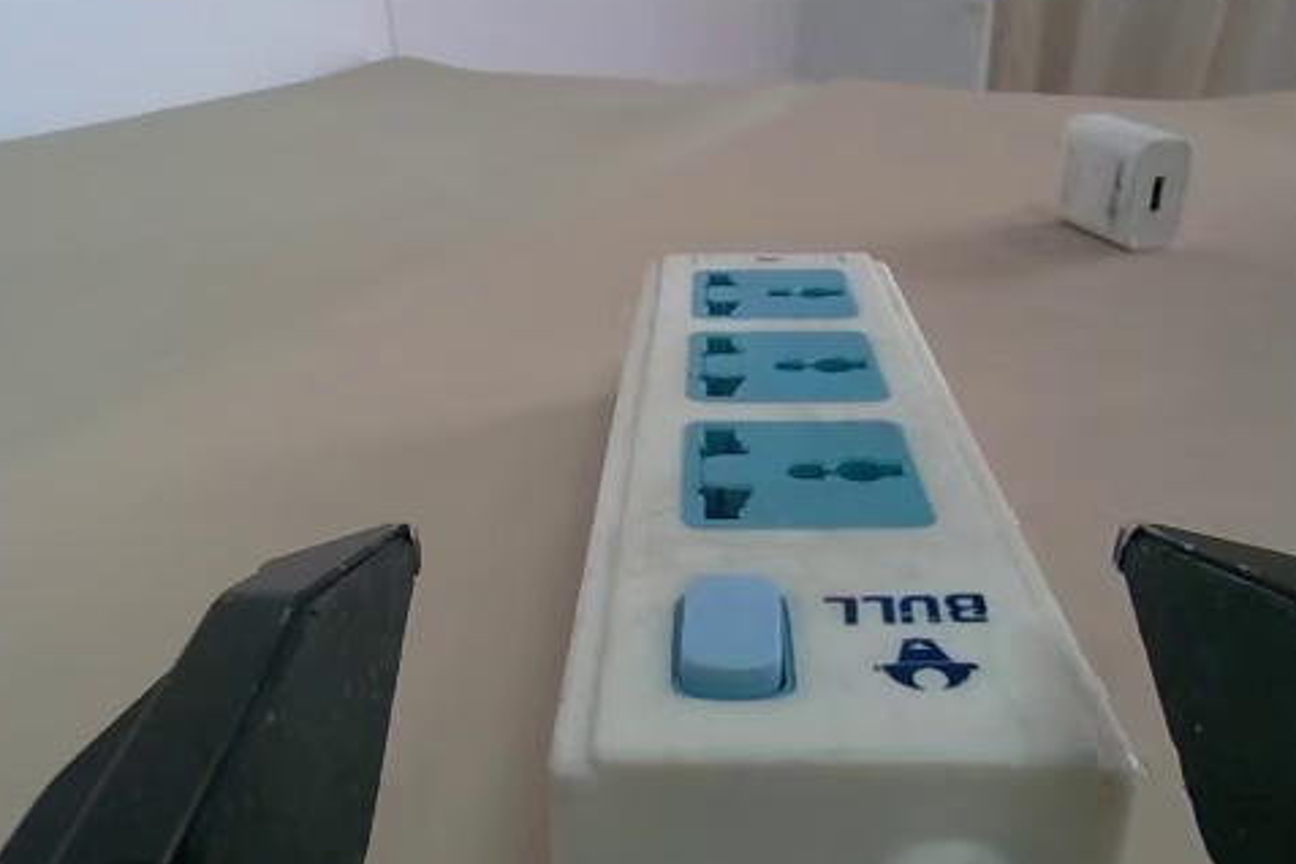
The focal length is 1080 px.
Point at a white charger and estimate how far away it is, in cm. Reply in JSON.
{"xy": [1126, 180], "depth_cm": 33.7}
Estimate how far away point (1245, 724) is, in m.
0.082
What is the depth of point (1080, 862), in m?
0.101
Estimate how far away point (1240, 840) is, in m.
0.083
